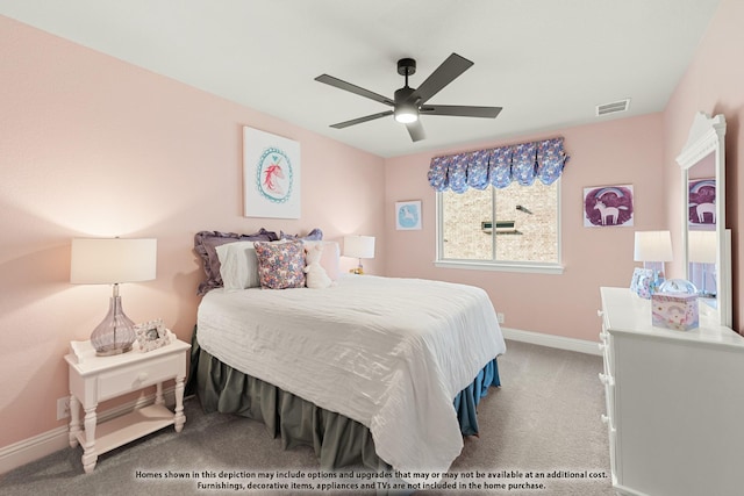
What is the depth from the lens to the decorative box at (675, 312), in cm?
143.9
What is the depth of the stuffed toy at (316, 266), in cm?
275.0
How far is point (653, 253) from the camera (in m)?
2.326
